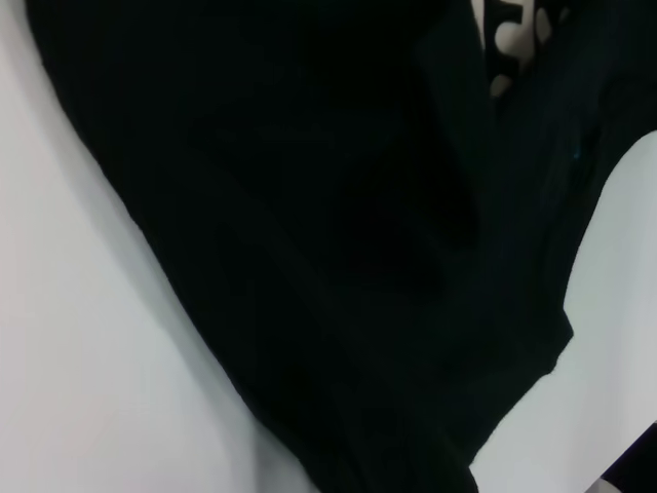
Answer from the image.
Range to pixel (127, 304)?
It's 158 mm away.

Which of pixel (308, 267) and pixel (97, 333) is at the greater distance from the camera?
My answer is pixel (308, 267).

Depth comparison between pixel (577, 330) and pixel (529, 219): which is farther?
Pixel (577, 330), it's more distant.

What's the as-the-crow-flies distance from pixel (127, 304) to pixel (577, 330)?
My estimate is 254 mm.

